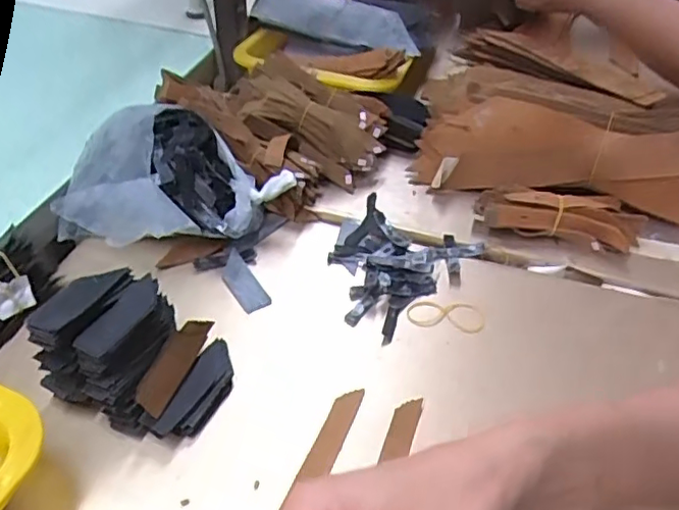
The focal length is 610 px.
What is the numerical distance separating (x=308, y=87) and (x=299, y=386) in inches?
11.96

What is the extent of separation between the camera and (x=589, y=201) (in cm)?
53.4

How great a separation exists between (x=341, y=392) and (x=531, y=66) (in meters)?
0.51

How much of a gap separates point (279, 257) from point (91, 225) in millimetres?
158

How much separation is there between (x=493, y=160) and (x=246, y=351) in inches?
11.31

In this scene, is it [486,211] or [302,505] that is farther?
[486,211]

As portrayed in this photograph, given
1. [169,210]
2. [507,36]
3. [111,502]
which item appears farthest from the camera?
[507,36]

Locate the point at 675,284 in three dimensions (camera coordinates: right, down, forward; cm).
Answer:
(27.6, 2.4, 50.2)

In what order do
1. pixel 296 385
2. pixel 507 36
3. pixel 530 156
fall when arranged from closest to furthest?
pixel 296 385, pixel 530 156, pixel 507 36

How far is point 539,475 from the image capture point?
24.2 cm

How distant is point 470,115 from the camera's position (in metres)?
0.57

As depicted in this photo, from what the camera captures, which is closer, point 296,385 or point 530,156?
point 296,385

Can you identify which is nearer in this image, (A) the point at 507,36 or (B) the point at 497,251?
(B) the point at 497,251

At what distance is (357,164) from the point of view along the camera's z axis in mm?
576

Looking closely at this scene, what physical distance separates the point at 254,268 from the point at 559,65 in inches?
18.18

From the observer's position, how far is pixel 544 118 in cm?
54.8

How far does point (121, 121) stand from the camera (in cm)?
51.8

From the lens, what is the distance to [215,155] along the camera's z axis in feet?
1.74

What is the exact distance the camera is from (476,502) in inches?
8.72

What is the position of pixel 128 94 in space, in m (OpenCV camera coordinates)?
(-0.358, -0.273, 1.038)

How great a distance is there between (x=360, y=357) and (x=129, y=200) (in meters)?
0.23

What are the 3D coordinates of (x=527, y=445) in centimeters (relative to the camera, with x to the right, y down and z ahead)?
(7.6, 7.7, 24.7)

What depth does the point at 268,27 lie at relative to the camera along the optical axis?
750 millimetres
